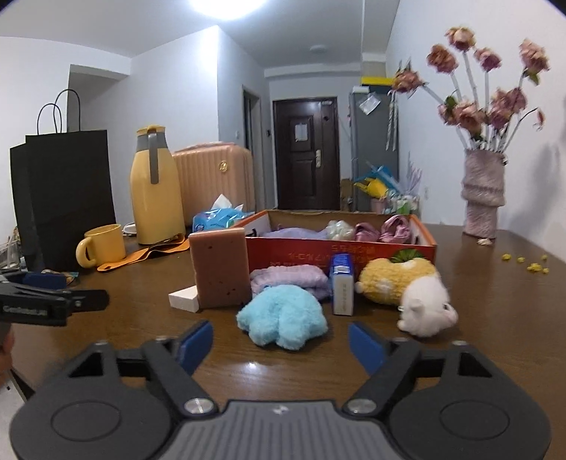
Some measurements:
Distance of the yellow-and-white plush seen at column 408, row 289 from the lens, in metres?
About 0.285 m.
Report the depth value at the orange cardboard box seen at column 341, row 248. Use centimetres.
The camera is 37.5 cm from the orange cardboard box seen at column 341, row 248.
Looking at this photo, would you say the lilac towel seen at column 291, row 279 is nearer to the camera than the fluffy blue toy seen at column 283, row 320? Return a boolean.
false
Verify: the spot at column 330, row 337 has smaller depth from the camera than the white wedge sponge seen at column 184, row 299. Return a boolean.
true
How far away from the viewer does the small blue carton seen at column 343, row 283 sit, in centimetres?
Close to 30.6 cm.
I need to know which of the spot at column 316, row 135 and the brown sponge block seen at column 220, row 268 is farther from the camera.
The spot at column 316, row 135.
